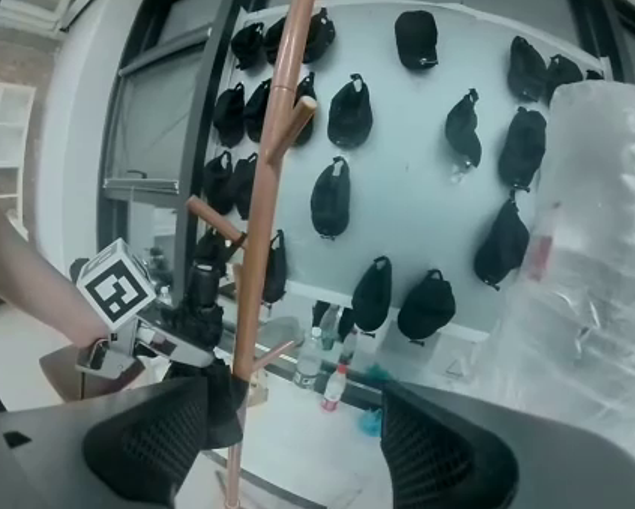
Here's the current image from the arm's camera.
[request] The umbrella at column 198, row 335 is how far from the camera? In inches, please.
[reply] 10.7 inches or so.
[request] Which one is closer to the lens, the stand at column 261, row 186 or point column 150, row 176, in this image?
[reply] It's the stand at column 261, row 186.
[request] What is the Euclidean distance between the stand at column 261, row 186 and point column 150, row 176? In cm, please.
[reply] About 112.7 centimeters apart.
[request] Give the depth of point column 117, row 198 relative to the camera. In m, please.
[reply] Roughly 1.065 meters.
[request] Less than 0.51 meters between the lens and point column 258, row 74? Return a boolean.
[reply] false
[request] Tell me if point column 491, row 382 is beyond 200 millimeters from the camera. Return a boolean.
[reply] true
